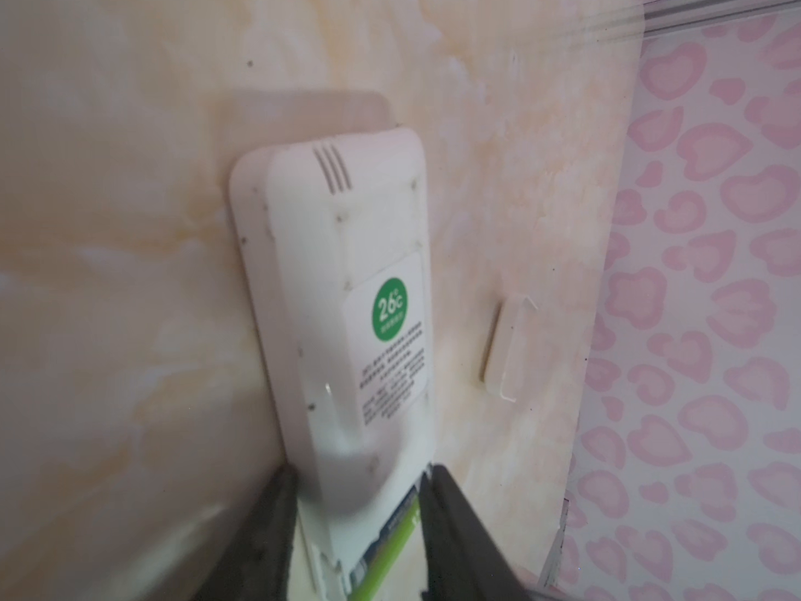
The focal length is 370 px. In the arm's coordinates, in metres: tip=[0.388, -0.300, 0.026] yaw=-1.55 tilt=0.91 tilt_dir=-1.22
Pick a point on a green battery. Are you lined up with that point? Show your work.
Green battery: at (384, 560)
Spot straight below the gripper: (355, 489)
Gap right in the image ≈ 0.015 m
Gap up in the image ≈ -0.034 m
Image right, in the arm's axes = (cos(yaw), sin(yaw)) = (cos(-1.55), sin(-1.55)) = (0.021, -1.000)
Image up, in the arm's axes = (-sin(yaw), cos(yaw)) = (1.000, 0.021)
Move = gap right × image right + gap up × image up = 0.015 × (0.021, -1.000) + (-0.034) × (1.000, 0.021) = (-0.034, -0.016) m
Target = tip + move = (0.388, -0.300) + (-0.034, -0.016) = (0.354, -0.316) m
Length of the move = √((-0.034)² + (-0.016)²) = 0.038 m
Lined up (within 0.02 m)? 0.038 ≥ 0.02, so no
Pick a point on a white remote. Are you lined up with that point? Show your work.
White remote: at (346, 313)
Spot straight below the gripper: (355, 489)
Gap right in the image ≈ -0.008 m
Gap up in the image ≈ 0.046 m
Image right, in the arm's axes = (cos(yaw), sin(yaw)) = (cos(-1.55), sin(-1.55)) = (0.021, -1.000)
Image up, in the arm's axes = (-sin(yaw), cos(yaw)) = (1.000, 0.021)
Move = gap right × image right + gap up × image up = -0.008 × (0.021, -1.000) + 0.046 × (1.000, 0.021) = (0.046, 0.009) m
Target = tip + move = (0.388, -0.300) + (0.046, 0.009) = (0.434, -0.291) m
Length of the move = √(0.046² + 0.009²) = 0.047 m
Lined up (within 0.02 m)? 0.047 ≥ 0.02, so no
